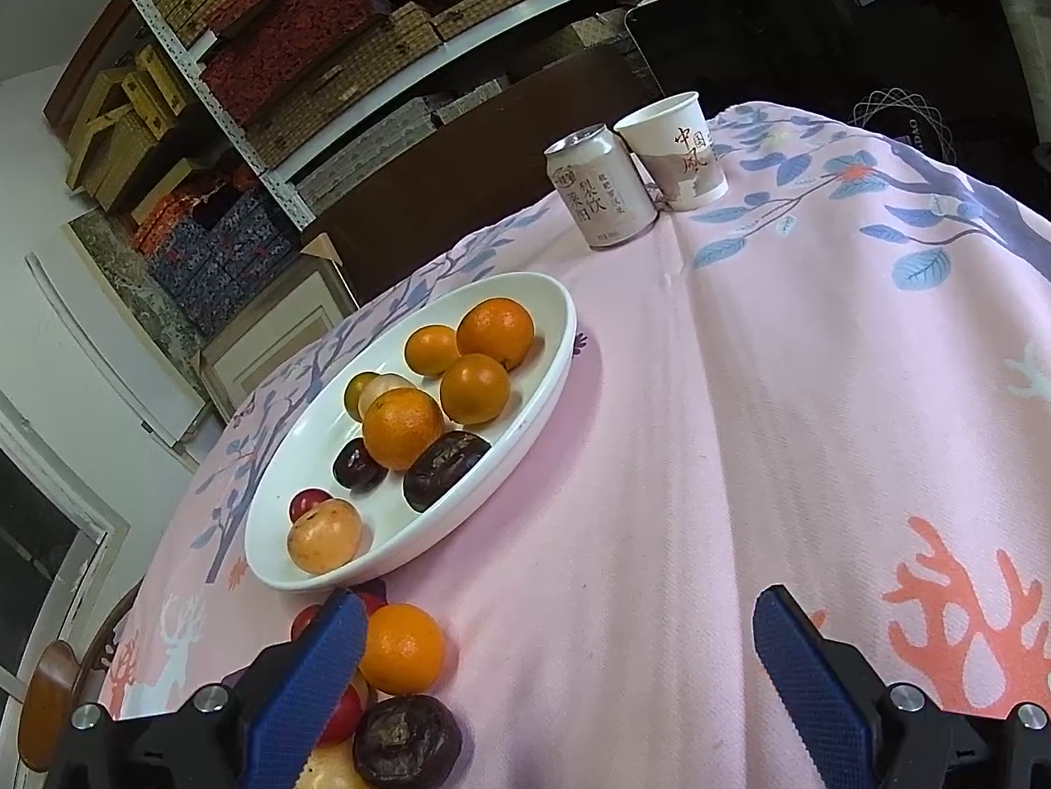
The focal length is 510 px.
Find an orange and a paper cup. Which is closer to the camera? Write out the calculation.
Orange: at (497, 326), depth ≈ 27.9 cm
Paper cup: at (666, 132), depth ≈ 31.0 cm
Comparison: 27.9 < 31.0
Closer to the camera: orange
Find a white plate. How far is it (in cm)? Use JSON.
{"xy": [428, 528], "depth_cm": 20.2}
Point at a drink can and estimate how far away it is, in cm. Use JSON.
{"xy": [593, 173], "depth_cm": 33.5}
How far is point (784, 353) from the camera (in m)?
0.20
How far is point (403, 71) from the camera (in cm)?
86.1
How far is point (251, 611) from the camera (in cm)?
28.8
